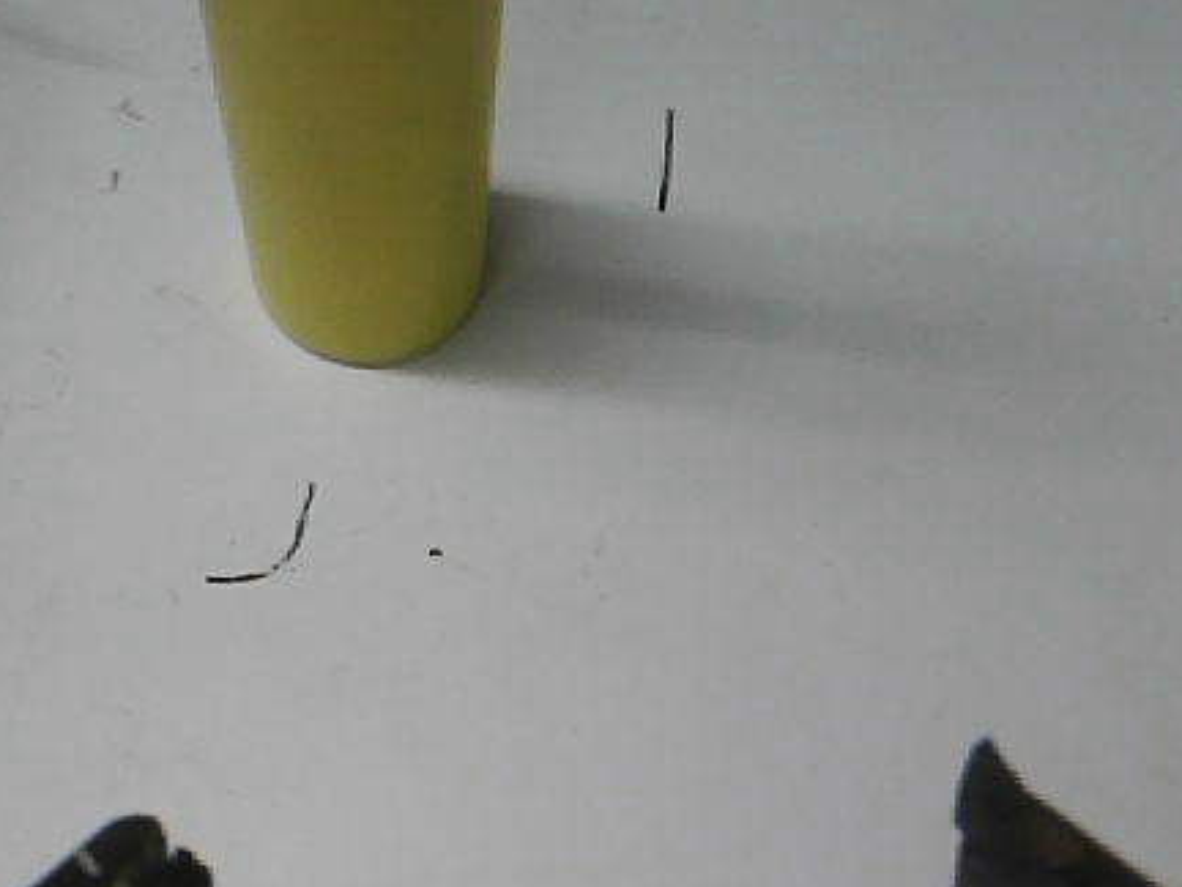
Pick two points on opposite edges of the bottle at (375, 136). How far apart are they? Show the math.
Actual span ≈ 5.9 cm
Edge pixels: (228, 136), (491, 136)
Span in pixels = 491 - 228 = 263 px
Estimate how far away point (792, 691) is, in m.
0.336
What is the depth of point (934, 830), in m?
0.323
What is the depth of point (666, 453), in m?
0.361
